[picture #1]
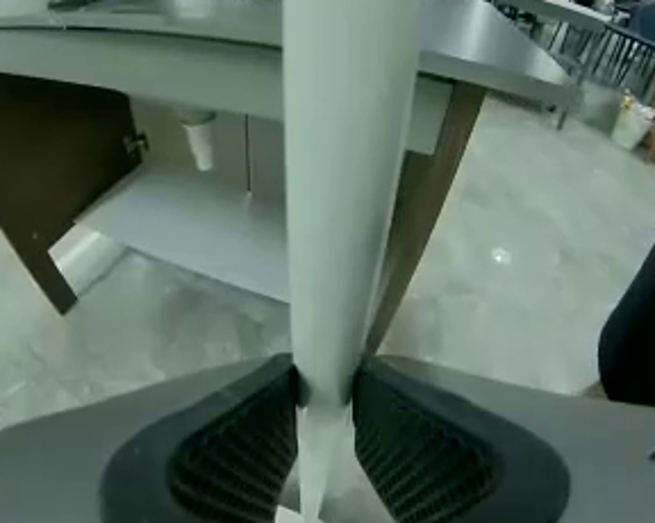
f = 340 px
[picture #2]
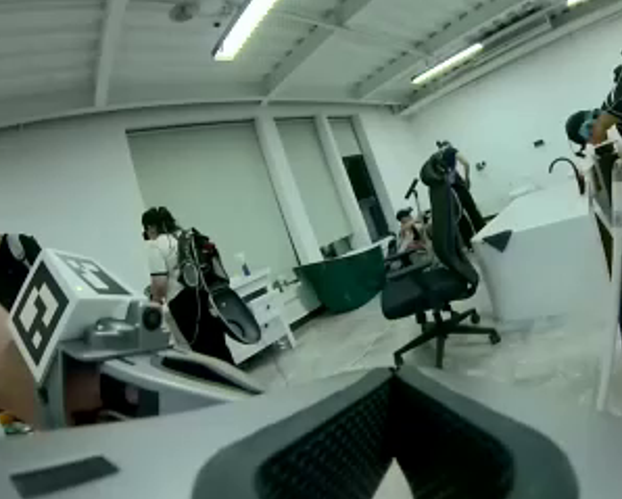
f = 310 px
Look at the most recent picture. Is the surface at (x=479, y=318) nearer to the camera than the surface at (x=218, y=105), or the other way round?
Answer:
surface at (x=479, y=318)
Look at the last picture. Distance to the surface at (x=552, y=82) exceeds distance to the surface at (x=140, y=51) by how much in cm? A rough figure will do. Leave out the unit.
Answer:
97
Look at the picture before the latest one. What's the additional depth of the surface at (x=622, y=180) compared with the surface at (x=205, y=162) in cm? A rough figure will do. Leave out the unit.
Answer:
103
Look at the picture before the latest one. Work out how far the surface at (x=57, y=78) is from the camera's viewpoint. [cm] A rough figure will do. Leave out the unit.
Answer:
24
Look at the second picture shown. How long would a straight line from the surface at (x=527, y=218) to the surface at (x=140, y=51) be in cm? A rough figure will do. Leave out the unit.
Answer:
324
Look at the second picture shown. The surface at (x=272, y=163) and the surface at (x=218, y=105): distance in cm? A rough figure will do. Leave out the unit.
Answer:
92
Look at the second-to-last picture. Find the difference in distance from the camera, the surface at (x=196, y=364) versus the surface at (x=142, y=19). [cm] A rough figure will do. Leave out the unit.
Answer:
61
